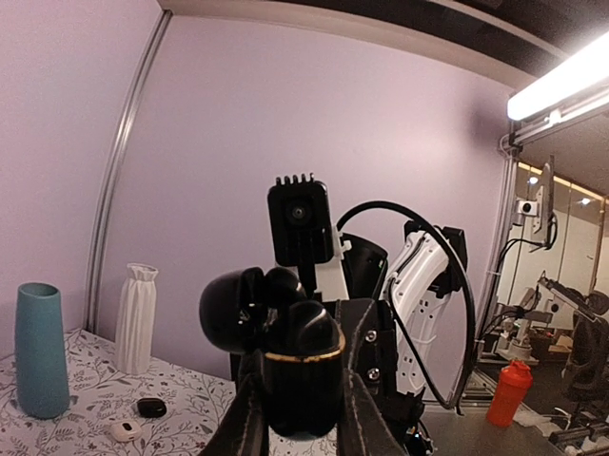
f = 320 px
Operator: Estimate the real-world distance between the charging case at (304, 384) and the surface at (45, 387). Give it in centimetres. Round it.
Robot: Around 52 centimeters.
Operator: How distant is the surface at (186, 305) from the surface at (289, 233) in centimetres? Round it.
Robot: About 66 centimeters apart.
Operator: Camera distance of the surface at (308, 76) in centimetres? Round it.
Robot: Roughly 77 centimeters.
